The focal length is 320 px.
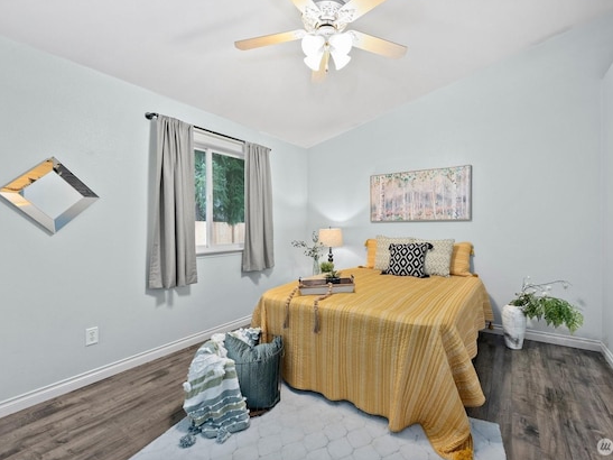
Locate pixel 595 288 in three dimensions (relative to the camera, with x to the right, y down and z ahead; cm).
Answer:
(265, 54, 277)

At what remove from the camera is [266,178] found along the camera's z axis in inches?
153

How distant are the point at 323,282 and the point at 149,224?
160 centimetres

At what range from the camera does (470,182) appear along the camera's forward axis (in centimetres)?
335

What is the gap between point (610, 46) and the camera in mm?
2656

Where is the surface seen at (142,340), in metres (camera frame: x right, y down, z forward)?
(-1.37, 0.93, 2.74)

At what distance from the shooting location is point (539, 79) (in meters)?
2.98

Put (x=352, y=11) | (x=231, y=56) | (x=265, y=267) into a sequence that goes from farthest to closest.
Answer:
(x=265, y=267), (x=231, y=56), (x=352, y=11)

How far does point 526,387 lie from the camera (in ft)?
7.05

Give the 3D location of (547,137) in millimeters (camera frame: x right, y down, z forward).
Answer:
(2350, -901, 2956)

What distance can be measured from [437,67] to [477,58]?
40cm

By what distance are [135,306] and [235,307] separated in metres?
1.13

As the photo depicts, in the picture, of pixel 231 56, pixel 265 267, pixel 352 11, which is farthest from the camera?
pixel 265 267

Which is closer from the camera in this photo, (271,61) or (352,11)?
(352,11)

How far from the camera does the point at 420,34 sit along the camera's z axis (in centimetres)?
250

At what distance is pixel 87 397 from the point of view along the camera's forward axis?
2.22 m

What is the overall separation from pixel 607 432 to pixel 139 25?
12.0 feet

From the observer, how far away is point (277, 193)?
4.18 meters

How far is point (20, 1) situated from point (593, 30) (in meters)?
4.29

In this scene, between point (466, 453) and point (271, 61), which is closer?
point (466, 453)

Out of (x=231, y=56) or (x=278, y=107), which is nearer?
(x=231, y=56)

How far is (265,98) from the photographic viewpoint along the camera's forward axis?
3174 mm

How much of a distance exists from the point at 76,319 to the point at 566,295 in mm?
4151
